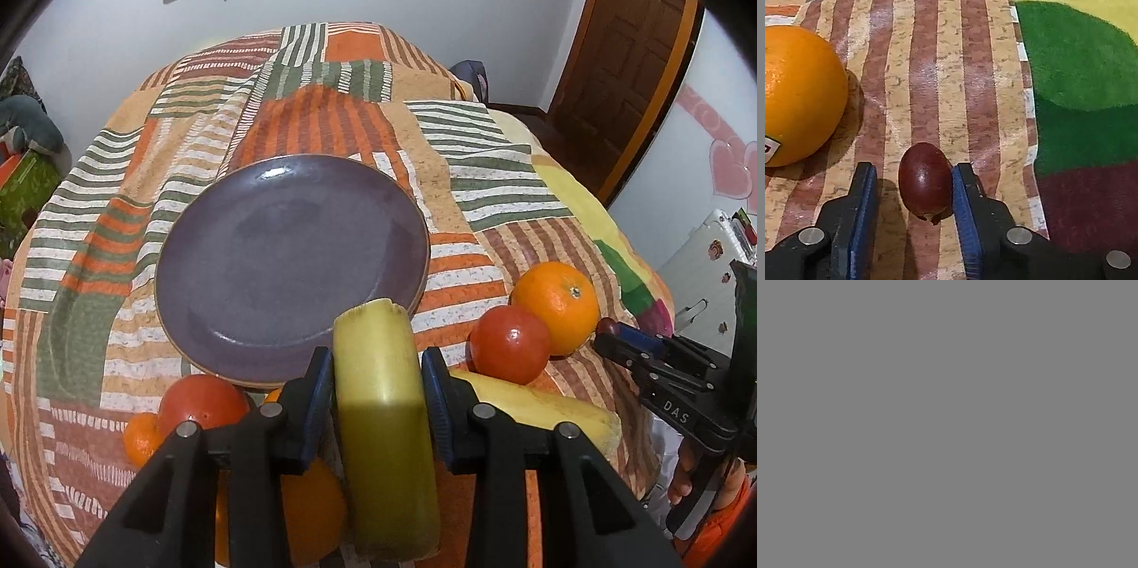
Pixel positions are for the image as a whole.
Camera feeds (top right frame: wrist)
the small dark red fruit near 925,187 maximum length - 2.8 centimeters
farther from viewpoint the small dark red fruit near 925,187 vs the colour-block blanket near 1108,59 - the colour-block blanket
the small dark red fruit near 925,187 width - 1.9 centimeters
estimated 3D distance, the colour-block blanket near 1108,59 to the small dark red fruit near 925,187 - 10.3 centimeters
